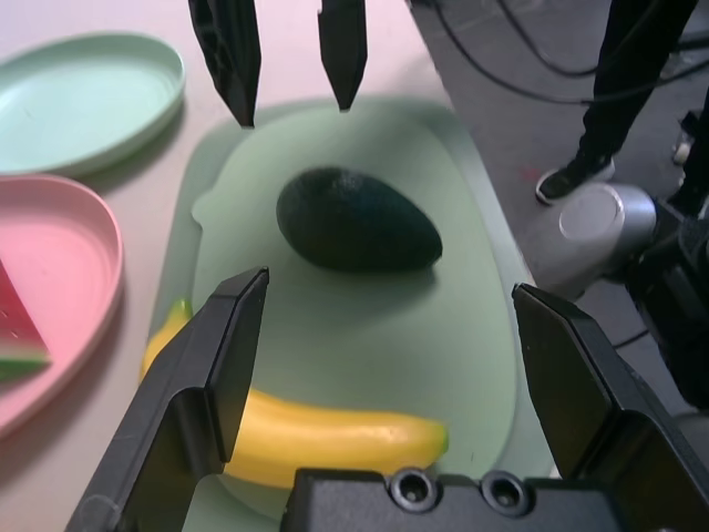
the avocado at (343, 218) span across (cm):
6
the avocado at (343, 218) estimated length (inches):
3
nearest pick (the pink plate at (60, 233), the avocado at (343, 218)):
avocado
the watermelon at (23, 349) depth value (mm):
239
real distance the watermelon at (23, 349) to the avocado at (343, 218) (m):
0.19
